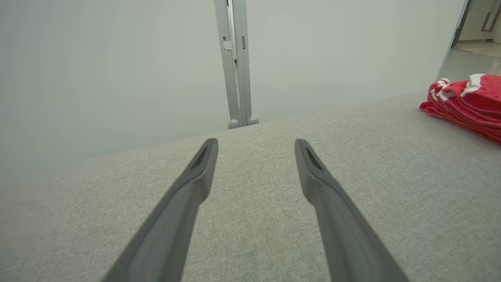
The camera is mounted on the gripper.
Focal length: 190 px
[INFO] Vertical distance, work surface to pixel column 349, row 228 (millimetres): 107
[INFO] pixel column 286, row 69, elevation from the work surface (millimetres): 33
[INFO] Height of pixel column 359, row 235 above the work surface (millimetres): 107
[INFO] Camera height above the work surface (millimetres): 164
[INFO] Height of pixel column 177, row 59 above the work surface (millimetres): 99
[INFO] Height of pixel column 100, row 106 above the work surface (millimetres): 0
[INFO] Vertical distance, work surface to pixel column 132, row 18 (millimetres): 207
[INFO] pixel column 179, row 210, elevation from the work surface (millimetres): 112
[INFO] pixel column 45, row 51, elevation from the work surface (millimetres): 159
